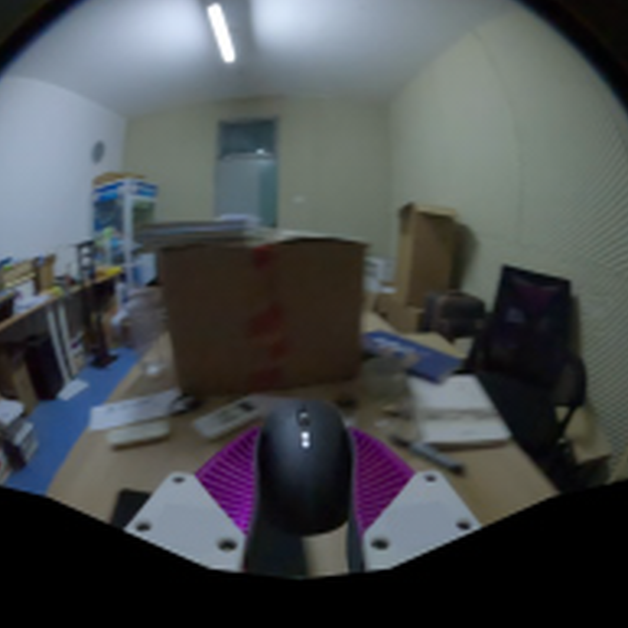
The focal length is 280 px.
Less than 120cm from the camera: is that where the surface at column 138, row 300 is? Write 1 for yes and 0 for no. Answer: 1
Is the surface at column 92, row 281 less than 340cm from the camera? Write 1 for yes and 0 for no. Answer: 1
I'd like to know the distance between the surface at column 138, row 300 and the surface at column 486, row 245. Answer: 211cm
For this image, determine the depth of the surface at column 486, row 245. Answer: 176cm
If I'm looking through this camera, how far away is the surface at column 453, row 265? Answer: 224cm
